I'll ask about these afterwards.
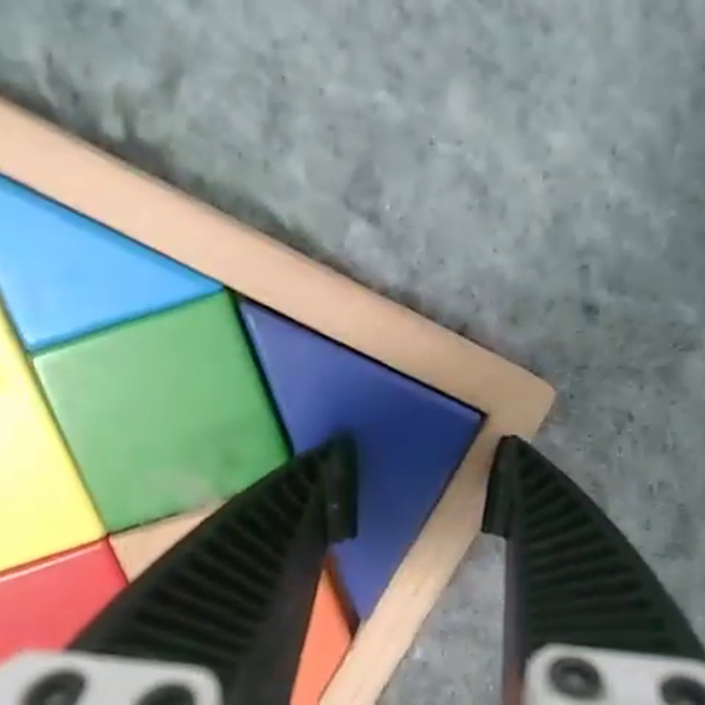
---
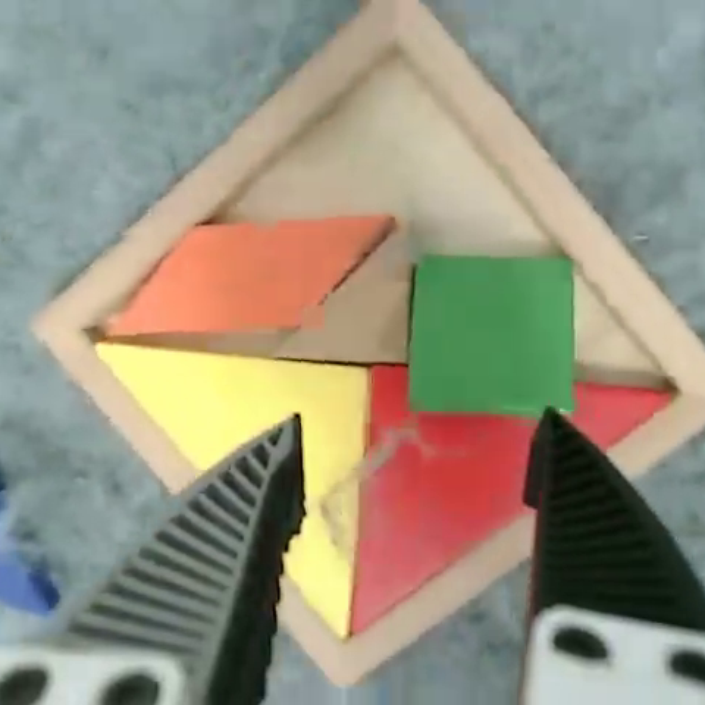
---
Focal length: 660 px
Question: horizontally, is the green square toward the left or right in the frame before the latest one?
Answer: left

